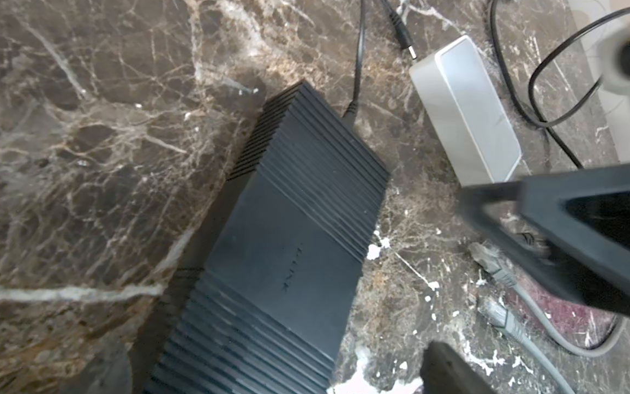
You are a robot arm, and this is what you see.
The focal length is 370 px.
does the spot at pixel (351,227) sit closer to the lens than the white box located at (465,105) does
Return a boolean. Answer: True
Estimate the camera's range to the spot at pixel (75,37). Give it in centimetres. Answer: 12.3 centimetres.
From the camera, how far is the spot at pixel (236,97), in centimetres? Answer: 16.7 centimetres.
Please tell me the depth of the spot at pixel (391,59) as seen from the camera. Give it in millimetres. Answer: 259 millimetres.
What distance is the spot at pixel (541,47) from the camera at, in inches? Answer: 19.3 inches.
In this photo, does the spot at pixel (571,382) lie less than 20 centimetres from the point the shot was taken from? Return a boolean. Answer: False
